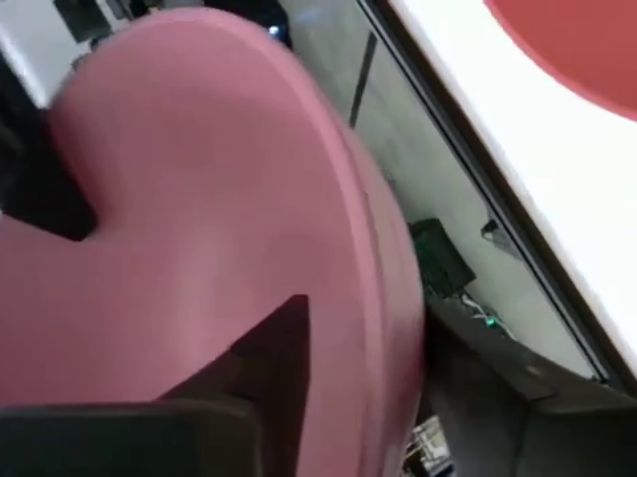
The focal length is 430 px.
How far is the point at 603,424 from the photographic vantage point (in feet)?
0.146

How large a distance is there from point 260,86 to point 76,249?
0.102 m

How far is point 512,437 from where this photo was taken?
0.203 ft

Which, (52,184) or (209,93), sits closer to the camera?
(209,93)

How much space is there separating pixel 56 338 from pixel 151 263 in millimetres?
41

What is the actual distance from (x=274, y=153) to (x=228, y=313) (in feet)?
0.209

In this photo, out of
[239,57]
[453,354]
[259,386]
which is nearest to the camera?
[259,386]

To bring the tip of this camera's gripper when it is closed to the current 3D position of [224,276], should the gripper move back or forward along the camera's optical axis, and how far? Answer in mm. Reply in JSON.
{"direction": "forward", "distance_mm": 47}

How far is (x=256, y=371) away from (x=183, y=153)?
0.097 metres

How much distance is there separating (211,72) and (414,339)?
3.32 inches

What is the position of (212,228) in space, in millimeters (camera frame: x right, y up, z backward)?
(-38, 4, -155)

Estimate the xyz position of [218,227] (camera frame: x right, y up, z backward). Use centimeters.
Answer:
(-3.6, 0.4, -15.3)

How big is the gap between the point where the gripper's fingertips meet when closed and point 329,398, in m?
0.026

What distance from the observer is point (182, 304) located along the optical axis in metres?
0.163

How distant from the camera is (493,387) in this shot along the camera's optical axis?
67 mm

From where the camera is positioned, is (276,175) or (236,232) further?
(236,232)

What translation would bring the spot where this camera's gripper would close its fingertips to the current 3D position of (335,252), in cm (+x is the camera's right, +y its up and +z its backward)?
(-0.7, 1.6, -0.9)

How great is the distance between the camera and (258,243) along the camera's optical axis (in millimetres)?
144

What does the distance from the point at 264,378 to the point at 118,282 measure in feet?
0.391

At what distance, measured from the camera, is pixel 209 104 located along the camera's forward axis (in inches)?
4.84

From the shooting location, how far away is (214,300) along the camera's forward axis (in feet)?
0.521

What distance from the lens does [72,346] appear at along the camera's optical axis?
15.3 centimetres

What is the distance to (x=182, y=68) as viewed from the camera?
11.7 cm

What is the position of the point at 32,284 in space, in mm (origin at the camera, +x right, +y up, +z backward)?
(-102, -16, -154)

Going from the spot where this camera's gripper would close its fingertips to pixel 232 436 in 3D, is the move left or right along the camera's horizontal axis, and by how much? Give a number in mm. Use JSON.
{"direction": "left", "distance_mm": 21}

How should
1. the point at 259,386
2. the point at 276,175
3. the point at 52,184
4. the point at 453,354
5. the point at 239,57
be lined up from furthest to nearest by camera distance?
the point at 52,184, the point at 276,175, the point at 239,57, the point at 453,354, the point at 259,386

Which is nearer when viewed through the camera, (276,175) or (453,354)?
(453,354)
